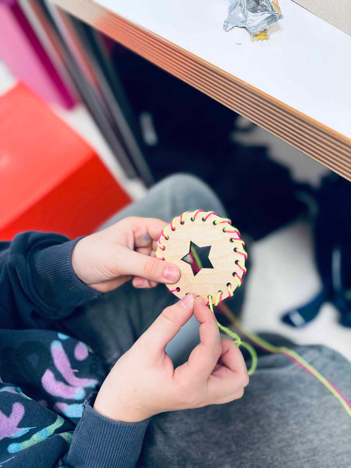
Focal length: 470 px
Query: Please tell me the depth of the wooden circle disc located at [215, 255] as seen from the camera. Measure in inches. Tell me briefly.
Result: Its depth is about 15.4 inches.
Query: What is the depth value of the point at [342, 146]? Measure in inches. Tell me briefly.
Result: Its depth is about 13.4 inches.
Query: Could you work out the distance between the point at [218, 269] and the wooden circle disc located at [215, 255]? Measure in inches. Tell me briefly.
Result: Looks like 0.5 inches.
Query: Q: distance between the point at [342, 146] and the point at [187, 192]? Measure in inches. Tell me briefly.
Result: That's roughly 10.1 inches.
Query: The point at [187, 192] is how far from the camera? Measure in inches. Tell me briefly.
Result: Roughly 22.6 inches.
